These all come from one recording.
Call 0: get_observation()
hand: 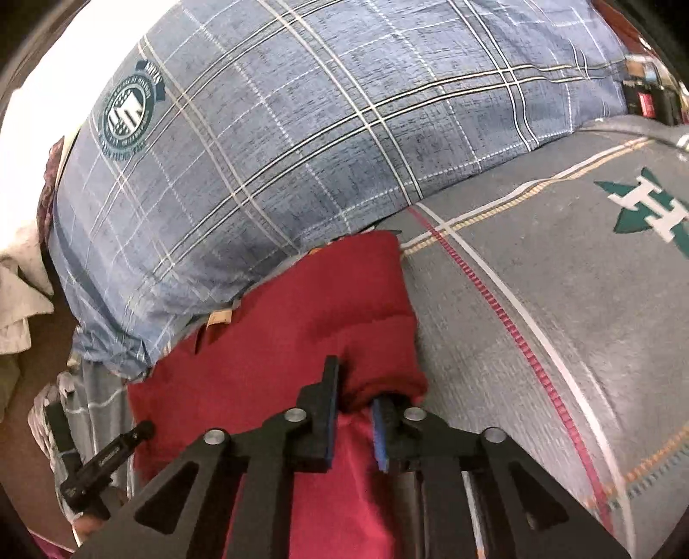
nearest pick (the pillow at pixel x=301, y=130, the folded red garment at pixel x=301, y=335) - the folded red garment
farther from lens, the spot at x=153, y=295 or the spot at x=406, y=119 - the spot at x=153, y=295
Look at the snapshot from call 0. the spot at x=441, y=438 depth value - 7 centimetres
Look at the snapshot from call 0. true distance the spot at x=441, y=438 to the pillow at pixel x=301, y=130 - 26 centimetres
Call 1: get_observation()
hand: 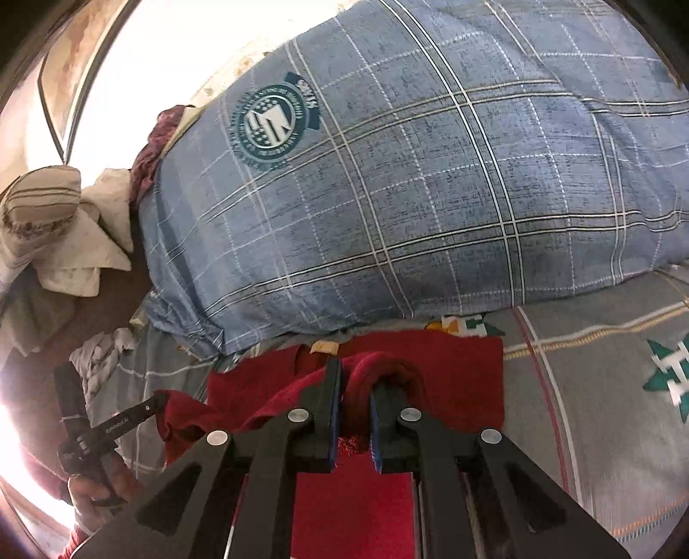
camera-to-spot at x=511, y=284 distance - 27 centimetres
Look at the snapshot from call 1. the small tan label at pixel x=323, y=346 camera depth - 36 centimetres
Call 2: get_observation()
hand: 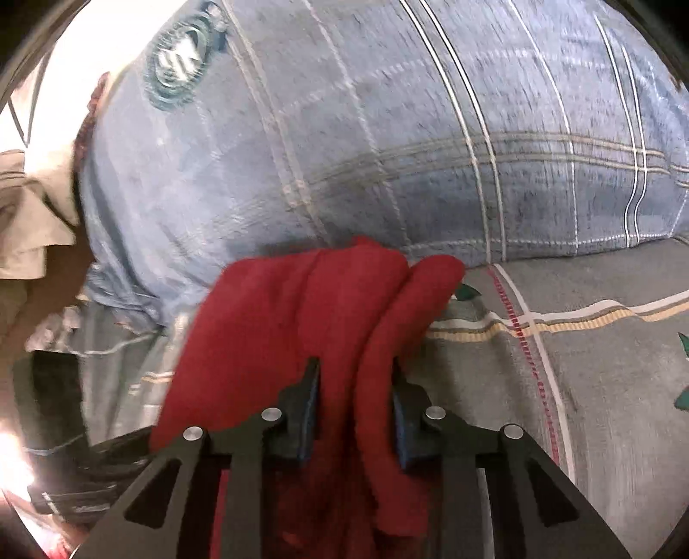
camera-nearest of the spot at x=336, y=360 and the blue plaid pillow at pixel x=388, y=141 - the spot at x=336, y=360
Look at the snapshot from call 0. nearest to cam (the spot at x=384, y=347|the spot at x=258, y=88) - the spot at x=384, y=347
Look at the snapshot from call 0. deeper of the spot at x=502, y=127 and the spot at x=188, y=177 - the spot at x=188, y=177
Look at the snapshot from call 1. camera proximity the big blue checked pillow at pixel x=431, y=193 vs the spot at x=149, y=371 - the big blue checked pillow at pixel x=431, y=193
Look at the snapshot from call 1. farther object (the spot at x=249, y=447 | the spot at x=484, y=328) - the spot at x=484, y=328
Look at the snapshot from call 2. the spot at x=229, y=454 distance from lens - 6 centimetres
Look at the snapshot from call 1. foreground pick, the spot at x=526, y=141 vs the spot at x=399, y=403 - the spot at x=399, y=403
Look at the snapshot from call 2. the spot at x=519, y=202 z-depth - 16 centimetres
